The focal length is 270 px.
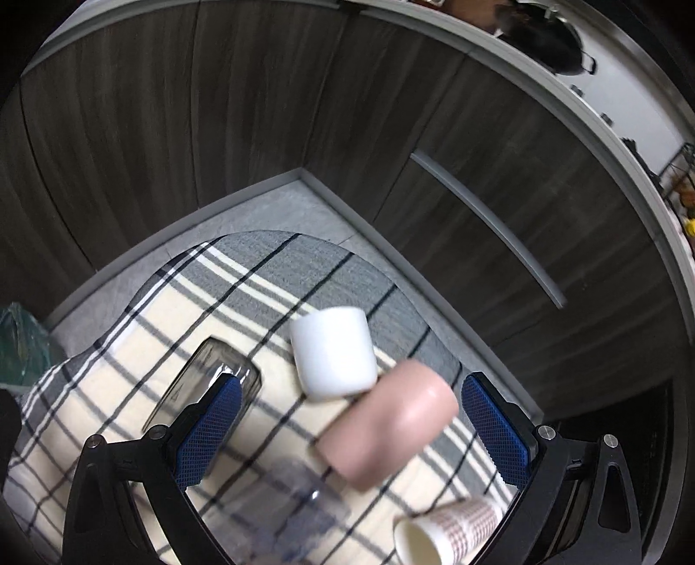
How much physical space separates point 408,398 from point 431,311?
30.31 inches

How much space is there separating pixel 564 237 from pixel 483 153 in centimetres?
27.5

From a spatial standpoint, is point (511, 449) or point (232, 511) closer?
point (511, 449)

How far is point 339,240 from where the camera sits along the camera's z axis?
956 millimetres

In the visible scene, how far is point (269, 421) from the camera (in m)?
0.205

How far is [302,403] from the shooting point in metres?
0.222

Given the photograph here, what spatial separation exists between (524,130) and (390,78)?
36.6 cm

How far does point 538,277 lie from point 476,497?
0.562 m

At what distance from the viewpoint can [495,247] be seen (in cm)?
61.9

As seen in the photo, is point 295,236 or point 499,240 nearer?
point 295,236

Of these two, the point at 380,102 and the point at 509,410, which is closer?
the point at 509,410

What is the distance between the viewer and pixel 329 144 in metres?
0.803

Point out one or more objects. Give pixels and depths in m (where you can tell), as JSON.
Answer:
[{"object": "pink cup", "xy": [389, 424], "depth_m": 0.175}, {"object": "patterned paper cup", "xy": [448, 533]}, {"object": "smoky glass cup", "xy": [204, 387]}, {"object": "checked cloth", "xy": [130, 348], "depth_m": 0.186}, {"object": "white cup", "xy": [332, 352], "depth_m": 0.189}, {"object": "clear printed cup", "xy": [278, 509]}]

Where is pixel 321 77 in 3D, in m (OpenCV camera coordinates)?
(-0.093, -0.685, 0.613)

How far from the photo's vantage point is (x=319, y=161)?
34.69 inches

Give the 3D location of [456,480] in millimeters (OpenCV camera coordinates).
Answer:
(111, 194, 220)

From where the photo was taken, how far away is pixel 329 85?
0.642 meters

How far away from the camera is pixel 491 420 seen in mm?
79
